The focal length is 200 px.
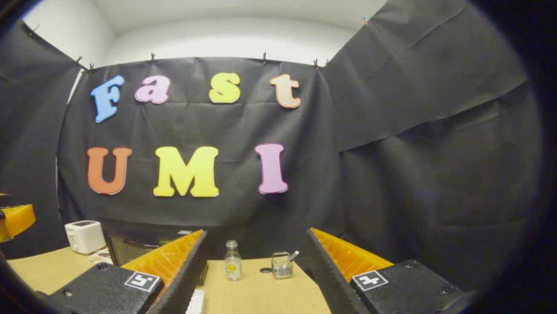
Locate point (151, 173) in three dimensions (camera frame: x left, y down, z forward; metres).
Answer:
(0.671, 0.102, 0.859)

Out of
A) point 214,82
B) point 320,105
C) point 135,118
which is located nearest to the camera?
point 135,118

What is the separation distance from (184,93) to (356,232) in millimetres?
1371

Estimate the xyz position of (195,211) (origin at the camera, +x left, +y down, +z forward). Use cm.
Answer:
(41.9, 32.2, 89.0)

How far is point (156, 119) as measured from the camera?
932mm

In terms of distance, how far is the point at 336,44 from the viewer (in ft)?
5.883

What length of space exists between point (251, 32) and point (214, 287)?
2.128 metres

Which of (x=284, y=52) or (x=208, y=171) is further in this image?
(x=284, y=52)

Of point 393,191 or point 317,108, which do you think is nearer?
point 393,191

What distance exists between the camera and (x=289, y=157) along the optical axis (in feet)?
3.591

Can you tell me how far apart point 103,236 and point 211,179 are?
76.1 centimetres

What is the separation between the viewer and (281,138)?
1115 mm

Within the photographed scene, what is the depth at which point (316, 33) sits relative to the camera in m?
1.770

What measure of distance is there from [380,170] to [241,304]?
861 millimetres

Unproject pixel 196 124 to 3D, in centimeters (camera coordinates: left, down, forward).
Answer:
(46.0, -21.3, 100.3)

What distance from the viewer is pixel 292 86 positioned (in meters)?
1.228

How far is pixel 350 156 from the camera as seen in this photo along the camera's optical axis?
1.074m

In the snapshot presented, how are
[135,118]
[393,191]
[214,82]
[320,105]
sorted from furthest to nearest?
1. [320,105]
2. [214,82]
3. [135,118]
4. [393,191]

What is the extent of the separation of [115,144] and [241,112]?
31.30 inches

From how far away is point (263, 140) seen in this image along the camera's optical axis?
1095mm

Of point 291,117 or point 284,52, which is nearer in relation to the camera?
point 291,117

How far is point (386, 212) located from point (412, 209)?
0.533ft

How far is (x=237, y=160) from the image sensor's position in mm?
1022
